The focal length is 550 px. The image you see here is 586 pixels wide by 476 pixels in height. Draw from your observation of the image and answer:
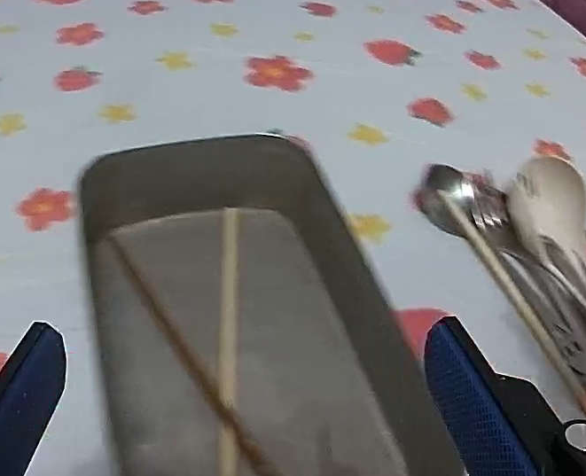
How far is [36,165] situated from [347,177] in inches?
8.15

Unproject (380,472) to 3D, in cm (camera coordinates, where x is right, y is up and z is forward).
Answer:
(4.1, -10.7, 23.0)

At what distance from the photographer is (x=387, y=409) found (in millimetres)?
245

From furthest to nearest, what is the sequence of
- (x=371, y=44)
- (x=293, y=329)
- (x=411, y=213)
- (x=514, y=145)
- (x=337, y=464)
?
(x=371, y=44) → (x=514, y=145) → (x=411, y=213) → (x=293, y=329) → (x=337, y=464)

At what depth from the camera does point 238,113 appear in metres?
0.393

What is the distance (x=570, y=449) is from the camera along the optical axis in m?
0.076

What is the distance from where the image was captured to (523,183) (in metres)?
0.345

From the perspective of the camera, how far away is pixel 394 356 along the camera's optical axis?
0.232 m

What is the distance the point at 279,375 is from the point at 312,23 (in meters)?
0.377

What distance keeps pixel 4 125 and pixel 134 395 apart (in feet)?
0.767

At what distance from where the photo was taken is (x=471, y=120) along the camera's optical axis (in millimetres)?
432

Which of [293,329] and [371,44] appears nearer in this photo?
[293,329]

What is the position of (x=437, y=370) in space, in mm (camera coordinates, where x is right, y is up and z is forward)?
(33, -30, 119)

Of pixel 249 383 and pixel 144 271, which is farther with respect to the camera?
pixel 144 271

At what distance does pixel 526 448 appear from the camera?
0.262ft

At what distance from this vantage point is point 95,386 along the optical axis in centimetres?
23.8

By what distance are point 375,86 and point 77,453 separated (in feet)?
1.183

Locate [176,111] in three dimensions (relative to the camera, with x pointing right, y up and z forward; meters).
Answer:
(-0.085, 0.092, 0.386)

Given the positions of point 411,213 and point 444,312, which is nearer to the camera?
point 444,312

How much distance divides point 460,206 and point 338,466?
0.183 meters

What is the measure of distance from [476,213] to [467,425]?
0.258m

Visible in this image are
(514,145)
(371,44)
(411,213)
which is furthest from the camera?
(371,44)

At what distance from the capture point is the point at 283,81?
430 mm
